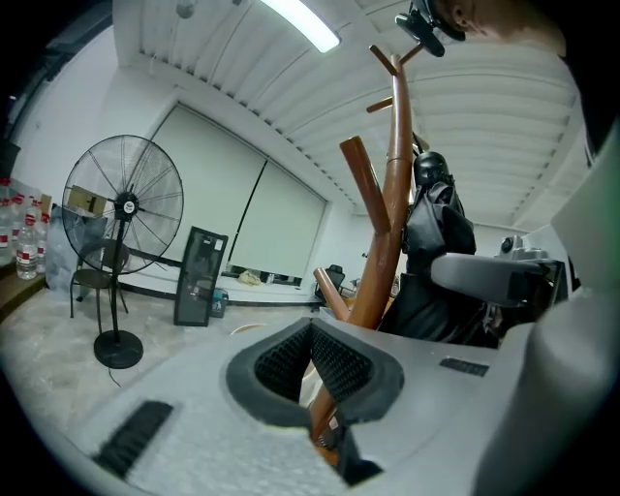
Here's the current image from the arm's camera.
The distance between the lens and the surface at (377, 172) is 2.4 meters.
Between the black panel at pixel (199, 277) and the umbrella at pixel (436, 241), the one that lies farther from the camera is the black panel.
The distance from the camera to the surface at (197, 139) is 1.5 meters.
In this image, the depth of the surface at (267, 244) is roughly 2.6 meters.
The straight-line distance between the umbrella at pixel (436, 241) and the black panel at pixel (199, 277) is 1.7 meters.
Of the surface at (277, 188) and the surface at (234, 136), the camera is closer to the surface at (234, 136).
